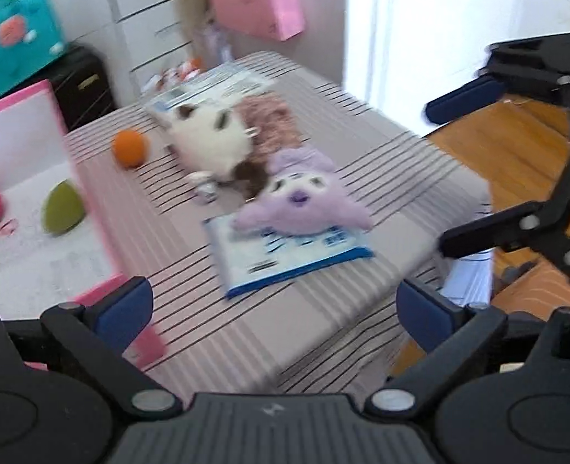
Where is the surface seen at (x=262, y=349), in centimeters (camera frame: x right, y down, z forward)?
(-1.6, 8.7, 29.4)

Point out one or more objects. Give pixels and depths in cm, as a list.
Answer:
- purple plush [301,203]: 32.4 cm
- blue pouch [285,255]: 33.3 cm
- orange ball [130,148]: 40.5 cm
- white plush [208,134]: 36.2 cm
- striped table [269,321]: 30.9 cm

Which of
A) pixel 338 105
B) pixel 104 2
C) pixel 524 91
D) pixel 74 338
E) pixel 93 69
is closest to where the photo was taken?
pixel 74 338

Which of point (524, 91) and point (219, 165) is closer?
point (524, 91)

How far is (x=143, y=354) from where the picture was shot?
268mm

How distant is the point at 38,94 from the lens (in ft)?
1.16

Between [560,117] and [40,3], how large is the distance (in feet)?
6.36

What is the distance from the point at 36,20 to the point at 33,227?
0.71 metres

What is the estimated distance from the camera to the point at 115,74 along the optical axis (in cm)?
119.4

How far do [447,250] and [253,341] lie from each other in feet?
0.54

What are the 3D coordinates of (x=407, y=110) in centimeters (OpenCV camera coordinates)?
(40.6, -39.0, 125.8)

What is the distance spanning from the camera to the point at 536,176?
1.29 metres

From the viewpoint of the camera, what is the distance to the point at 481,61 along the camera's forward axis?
1.34 m

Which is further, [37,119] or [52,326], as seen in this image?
[37,119]

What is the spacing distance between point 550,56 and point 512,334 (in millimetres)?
190

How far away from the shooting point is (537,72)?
0.623 feet

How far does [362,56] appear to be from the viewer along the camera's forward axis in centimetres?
97.6

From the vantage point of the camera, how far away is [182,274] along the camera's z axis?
0.34 m
